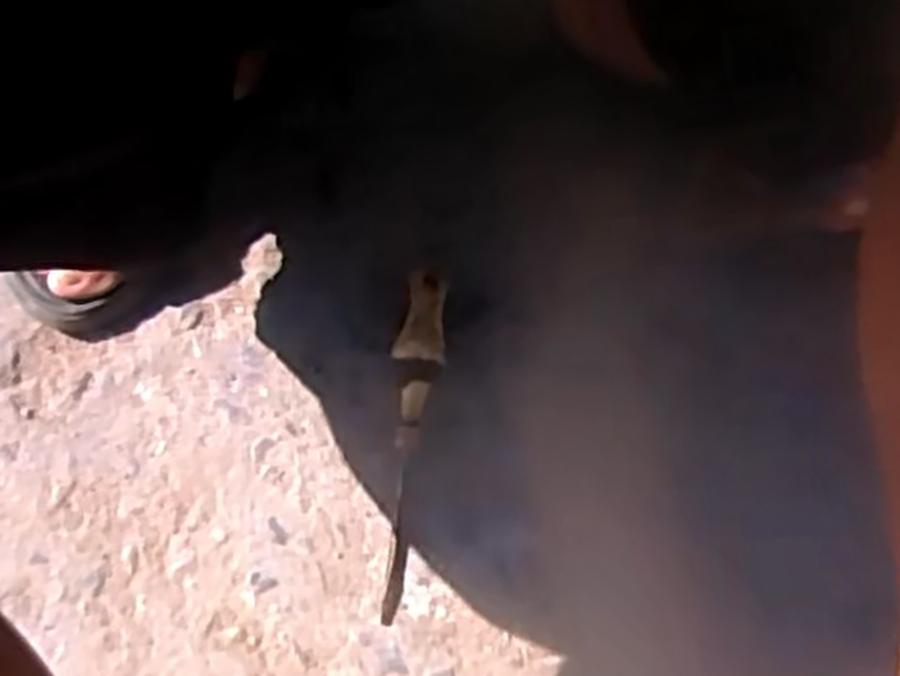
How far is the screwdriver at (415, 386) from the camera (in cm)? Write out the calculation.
Opposite edges: (411, 273), (399, 607)
Physical size across the line of sight ≈ 20.3 cm
Size in pixels = √((411 - 399)² + (607 - 273)²) = 334 px
Focal length ≈ 1000 px
Depth = focal length · physical size / size in pixels = 1000 · 20.3 / 334 = 60.8 cm
